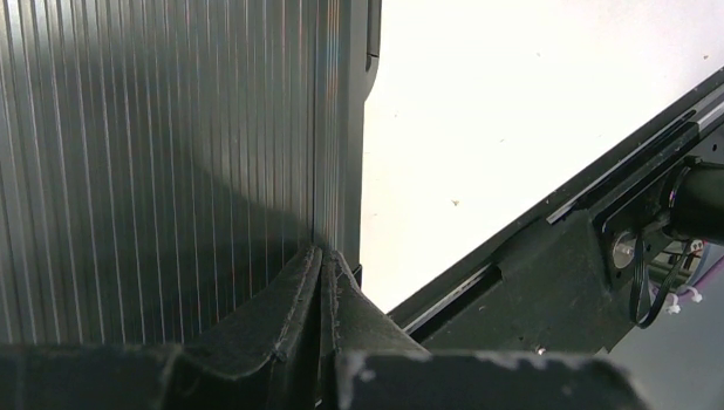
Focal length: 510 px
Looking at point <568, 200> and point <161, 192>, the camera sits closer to point <161, 192>.
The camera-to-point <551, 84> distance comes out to three hundred thirty-two millimetres.
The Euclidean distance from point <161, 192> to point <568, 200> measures three hundred eighteen millimetres.
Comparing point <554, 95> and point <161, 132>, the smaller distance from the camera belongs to point <161, 132>.
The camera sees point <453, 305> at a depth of three hundred thirty-seven millimetres.
